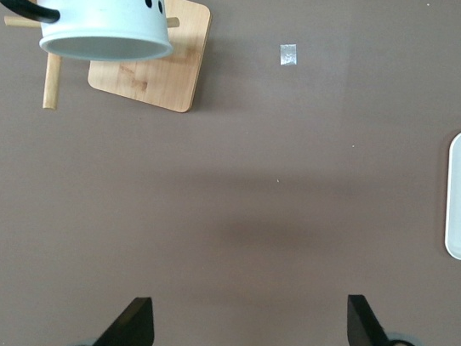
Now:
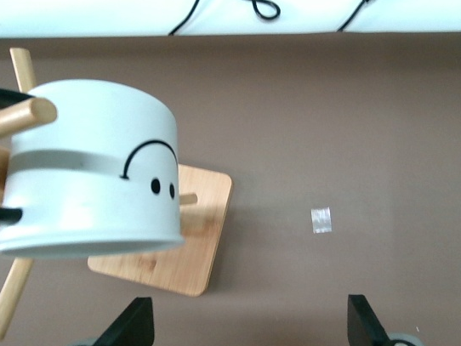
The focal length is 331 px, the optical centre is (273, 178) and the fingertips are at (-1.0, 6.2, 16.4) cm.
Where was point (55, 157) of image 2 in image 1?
out of view
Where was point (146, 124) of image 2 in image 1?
out of view
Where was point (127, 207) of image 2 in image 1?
[129, 14]
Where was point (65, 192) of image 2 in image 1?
out of view
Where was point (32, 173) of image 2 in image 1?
out of view
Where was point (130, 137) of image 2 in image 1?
out of view
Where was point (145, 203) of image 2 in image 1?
[142, 13]
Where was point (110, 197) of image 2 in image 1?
[116, 5]
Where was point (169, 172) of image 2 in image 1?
out of view
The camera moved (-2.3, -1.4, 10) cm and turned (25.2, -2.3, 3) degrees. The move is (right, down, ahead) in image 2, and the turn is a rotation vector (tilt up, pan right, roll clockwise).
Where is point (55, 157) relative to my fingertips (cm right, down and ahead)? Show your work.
Match in image 1: out of view, so can't triangulate
Depth ≈ 15.2 cm
Right of the camera = (x − centre x) × depth / focal length = (55 − 273) × 15.2 / 331 = -10.0 cm
Down from the camera = (y − centre y) × depth / focal length = (157 − 178) × 15.2 / 331 = -1.0 cm
Offset = (right, down, depth) − fingertips = (-10.0, -1.0, 15.2) − (-1.0, 6.2, 16.4) = (-9.0, -7.2, -1.2) cm
Would the fingertips close on that exact spot? no
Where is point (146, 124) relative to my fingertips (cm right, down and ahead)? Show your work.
Match in image 1: out of view, so can't triangulate
Depth ≈ 17.6 cm
Right of the camera = (x − centre x) × depth / focal length = (146 − 273) × 17.6 / 331 = -6.8 cm
Down from the camera = (y − centre y) × depth / focal length = (124 − 178) × 17.6 / 331 = -2.9 cm
Offset = (right, down, depth) − fingertips = (-6.8, -2.9, 17.6) − (-1.0, 6.2, 16.4) = (-5.8, -9.1, 1.2) cm
Would the fingertips close on that exact spot? no
